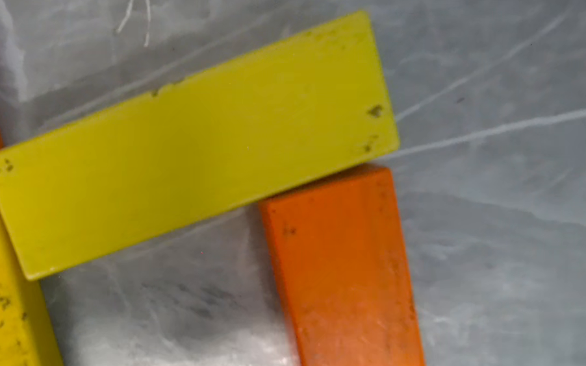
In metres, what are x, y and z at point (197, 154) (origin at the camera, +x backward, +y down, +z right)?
(-0.097, -0.006, -0.022)

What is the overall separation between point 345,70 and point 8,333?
96mm

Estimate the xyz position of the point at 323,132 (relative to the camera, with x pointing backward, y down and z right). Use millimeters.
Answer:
(-104, -10, 5)

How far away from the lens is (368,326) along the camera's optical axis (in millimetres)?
113

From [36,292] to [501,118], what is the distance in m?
0.124

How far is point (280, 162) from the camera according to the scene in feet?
0.335

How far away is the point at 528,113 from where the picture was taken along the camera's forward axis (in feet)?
0.432

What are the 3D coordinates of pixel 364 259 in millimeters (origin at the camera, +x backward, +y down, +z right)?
(-110, 17, 15)

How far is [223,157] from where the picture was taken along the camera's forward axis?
99 mm

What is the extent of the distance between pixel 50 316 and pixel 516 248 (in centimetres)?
12.5

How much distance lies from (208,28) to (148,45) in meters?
0.015

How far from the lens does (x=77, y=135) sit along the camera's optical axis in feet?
0.293

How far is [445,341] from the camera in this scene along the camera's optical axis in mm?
135

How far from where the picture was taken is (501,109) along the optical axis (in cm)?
13.0

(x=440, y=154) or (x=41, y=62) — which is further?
(x=440, y=154)

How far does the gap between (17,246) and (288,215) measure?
64 mm

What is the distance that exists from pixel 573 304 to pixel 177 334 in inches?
4.12

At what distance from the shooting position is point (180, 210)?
0.097m

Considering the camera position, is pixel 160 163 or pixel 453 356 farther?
pixel 453 356

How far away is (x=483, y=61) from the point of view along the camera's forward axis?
0.127 m

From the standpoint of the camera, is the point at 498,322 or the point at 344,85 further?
the point at 498,322
